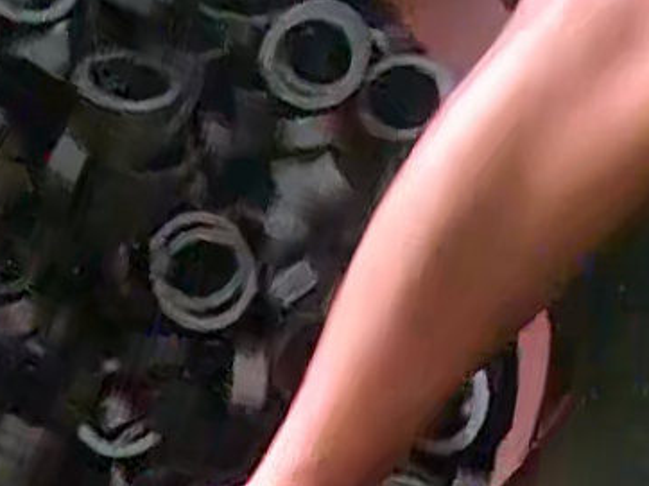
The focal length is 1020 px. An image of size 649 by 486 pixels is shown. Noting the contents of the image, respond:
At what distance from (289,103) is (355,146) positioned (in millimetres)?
41

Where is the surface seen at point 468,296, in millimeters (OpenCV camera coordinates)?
(49, 18, 349)

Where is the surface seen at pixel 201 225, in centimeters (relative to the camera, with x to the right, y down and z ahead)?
(-6.5, -1.0, 53.6)

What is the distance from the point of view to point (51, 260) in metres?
0.53

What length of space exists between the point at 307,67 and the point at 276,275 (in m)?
0.11

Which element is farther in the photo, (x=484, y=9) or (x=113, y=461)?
(x=484, y=9)

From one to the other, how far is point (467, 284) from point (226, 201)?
228 mm

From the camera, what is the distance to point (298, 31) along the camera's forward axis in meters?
0.52

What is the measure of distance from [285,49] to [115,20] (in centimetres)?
9.1

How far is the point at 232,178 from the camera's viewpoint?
1.773 ft

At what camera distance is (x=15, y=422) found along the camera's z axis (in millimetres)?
507

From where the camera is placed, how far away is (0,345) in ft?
1.65

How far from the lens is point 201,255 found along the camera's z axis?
53.2 cm

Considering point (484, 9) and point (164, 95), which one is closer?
point (164, 95)

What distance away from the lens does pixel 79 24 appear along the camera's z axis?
0.53 meters

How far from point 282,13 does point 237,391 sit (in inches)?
7.77

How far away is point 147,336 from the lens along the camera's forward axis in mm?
534

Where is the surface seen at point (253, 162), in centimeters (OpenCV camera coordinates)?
(-3.7, -4.3, 53.5)

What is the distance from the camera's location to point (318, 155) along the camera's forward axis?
529mm

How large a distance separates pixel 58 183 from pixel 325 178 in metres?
0.14
